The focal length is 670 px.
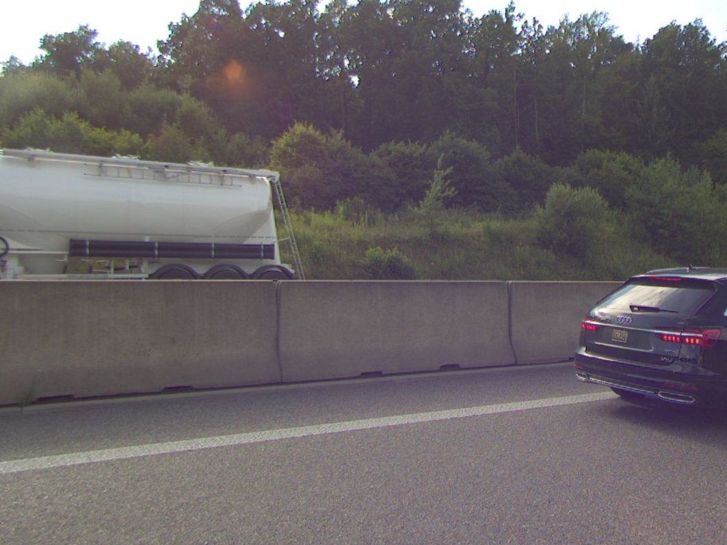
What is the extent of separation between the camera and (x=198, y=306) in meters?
7.79

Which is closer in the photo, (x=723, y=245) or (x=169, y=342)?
(x=169, y=342)

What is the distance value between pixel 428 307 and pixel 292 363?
2.04 m

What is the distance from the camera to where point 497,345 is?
952cm

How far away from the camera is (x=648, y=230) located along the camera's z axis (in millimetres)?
44855

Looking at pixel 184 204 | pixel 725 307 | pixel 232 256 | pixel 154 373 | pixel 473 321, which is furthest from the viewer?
pixel 232 256

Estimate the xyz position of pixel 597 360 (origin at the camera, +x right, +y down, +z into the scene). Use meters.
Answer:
(2.21, 0.80, 6.22)

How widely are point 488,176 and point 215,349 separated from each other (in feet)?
143

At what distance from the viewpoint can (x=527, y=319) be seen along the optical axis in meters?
9.85

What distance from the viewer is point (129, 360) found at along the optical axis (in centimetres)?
741

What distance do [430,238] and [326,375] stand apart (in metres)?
28.2

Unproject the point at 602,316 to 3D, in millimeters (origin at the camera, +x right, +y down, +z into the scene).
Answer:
(2290, 403, 6277)

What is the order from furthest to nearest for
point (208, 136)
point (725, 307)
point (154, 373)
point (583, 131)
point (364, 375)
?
point (583, 131), point (208, 136), point (364, 375), point (154, 373), point (725, 307)

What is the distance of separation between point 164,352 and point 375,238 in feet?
89.4

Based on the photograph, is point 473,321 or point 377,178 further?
point 377,178

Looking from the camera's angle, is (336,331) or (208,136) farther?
(208,136)

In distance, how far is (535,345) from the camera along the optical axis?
382 inches

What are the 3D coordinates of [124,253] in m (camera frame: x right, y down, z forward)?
(-6.06, -0.48, 17.77)

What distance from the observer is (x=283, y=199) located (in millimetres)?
19107

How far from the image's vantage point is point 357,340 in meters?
8.61

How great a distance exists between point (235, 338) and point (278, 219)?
11.4 metres

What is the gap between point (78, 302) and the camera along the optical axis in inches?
284

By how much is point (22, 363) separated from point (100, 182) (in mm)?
11024
